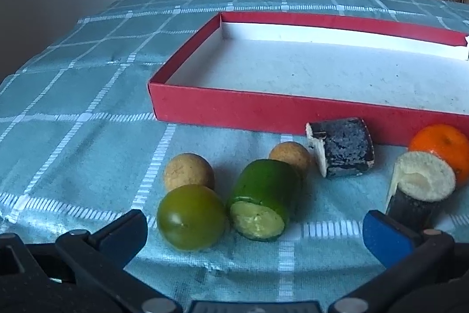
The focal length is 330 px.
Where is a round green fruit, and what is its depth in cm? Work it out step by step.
Location: (193, 220)
Edges: (180, 186), (202, 248)
Span in pixels = sqrt((202 - 180)^2 + (248 - 186)^2) = 66 px
Physical span ≈ 3.1 cm
Distance from the camera = focal length * physical span / span in pixels = 330 * 3.1 / 66 = 15.5 cm
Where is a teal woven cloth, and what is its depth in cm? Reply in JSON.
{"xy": [68, 146], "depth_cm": 23.2}
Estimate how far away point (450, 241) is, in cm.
8.5
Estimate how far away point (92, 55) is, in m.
0.384
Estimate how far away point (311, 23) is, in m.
0.361
